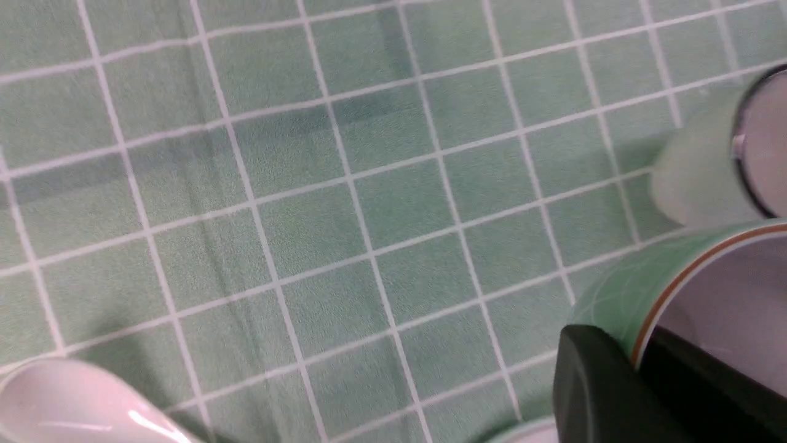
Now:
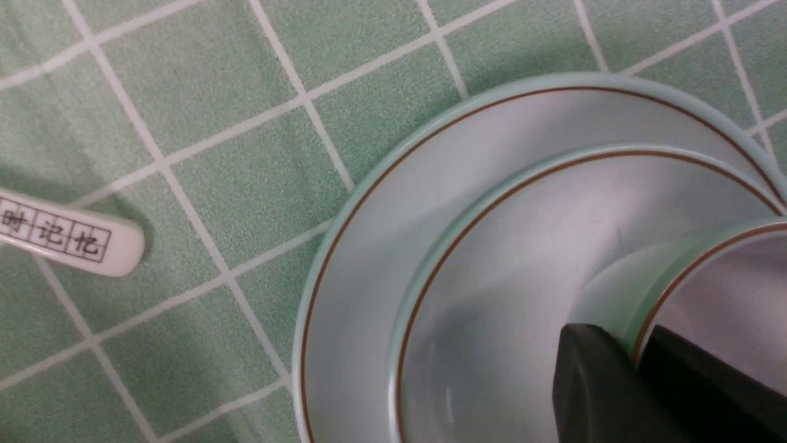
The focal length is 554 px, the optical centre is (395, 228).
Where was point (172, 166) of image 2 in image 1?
out of view
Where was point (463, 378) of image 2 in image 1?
out of view
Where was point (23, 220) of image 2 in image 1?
out of view
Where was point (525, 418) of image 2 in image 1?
out of view
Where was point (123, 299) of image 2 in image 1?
out of view
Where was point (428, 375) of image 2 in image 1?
out of view
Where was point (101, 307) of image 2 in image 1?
out of view
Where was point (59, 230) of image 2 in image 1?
out of view
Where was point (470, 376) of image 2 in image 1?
out of view
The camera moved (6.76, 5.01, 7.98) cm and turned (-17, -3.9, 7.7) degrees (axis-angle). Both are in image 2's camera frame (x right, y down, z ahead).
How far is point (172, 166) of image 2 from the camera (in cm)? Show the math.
Match in image 1: out of view, so can't triangulate
Depth by eye ≈ 16.3 cm
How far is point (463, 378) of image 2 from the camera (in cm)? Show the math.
Match in image 1: out of view, so can't triangulate
Depth by eye ≈ 17.3 cm
